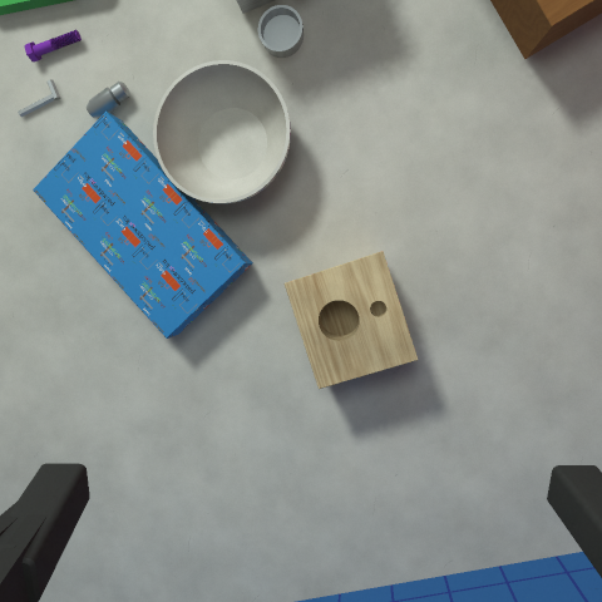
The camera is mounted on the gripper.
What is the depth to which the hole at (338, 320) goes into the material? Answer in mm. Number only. 34
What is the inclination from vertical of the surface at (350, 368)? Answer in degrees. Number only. 90
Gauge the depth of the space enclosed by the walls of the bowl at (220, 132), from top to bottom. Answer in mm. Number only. 45
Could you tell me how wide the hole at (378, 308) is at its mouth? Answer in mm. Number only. 13
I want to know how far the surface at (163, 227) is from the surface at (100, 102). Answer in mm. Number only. 131
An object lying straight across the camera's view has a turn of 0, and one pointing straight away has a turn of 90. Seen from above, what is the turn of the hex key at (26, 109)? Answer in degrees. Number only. 23
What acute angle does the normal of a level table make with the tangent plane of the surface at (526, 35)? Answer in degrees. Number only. 0
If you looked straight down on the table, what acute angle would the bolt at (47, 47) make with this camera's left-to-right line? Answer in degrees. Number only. 15
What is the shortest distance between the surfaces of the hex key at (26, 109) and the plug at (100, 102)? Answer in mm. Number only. 32
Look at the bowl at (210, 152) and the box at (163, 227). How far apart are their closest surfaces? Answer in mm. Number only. 3
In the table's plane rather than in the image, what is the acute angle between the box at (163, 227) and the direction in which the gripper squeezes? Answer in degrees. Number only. 47
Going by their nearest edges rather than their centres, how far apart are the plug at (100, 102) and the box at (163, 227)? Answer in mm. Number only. 10
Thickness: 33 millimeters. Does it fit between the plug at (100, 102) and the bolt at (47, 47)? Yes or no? Yes
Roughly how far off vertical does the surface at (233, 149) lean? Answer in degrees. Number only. 90
